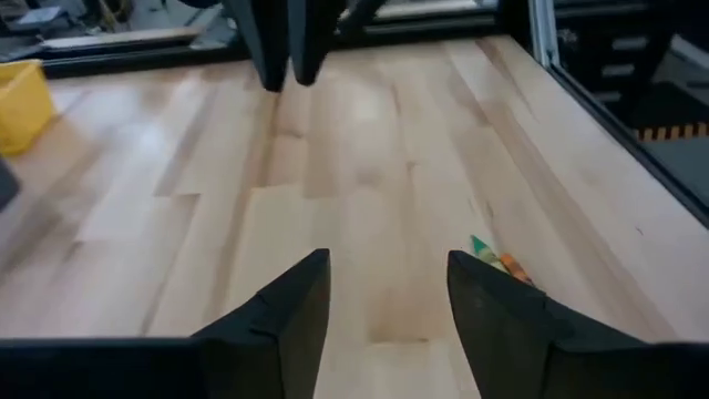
Question: What's the spatial distance between the surface at x=534, y=50 and the surface at x=511, y=137?
Answer: 0.19 m.

Question: How far away does the surface at x=511, y=137 sit from the point where this was shot?
Answer: 0.32 m.

Question: Would you say the surface at x=334, y=133 lies more than 0.53 m from where the camera is? Return a boolean.
Answer: False

